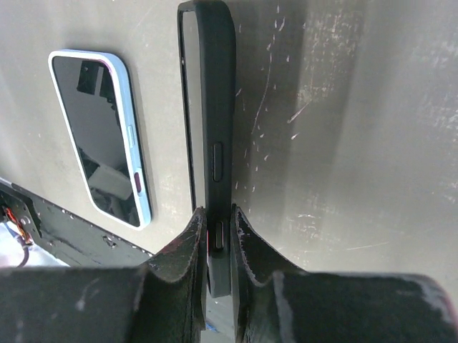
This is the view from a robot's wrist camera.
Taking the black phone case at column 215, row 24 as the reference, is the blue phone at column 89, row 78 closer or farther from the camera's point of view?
Farther.
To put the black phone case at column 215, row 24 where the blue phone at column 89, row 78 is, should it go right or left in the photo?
Left.
